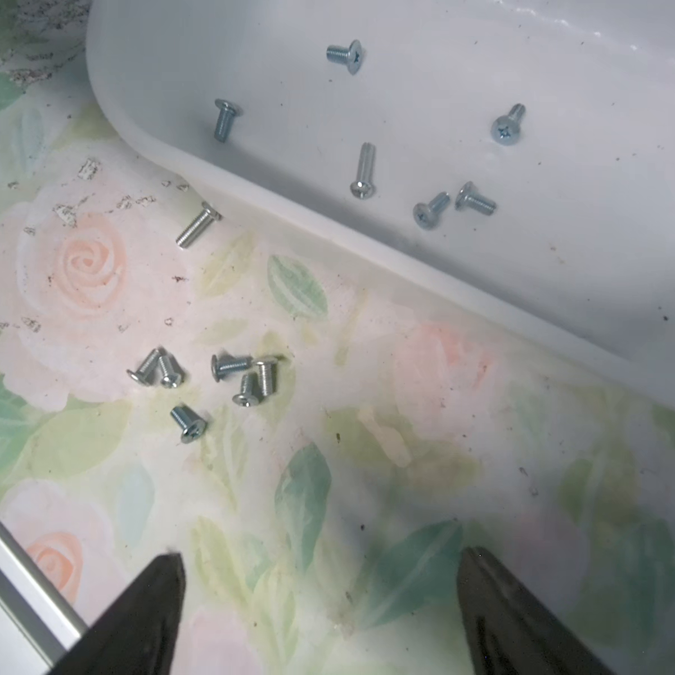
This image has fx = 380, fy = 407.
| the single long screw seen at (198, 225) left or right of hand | left |
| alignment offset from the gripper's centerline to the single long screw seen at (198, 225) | left: 2.1 in, up: 2.2 in |
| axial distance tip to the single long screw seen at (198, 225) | 4.9 in |
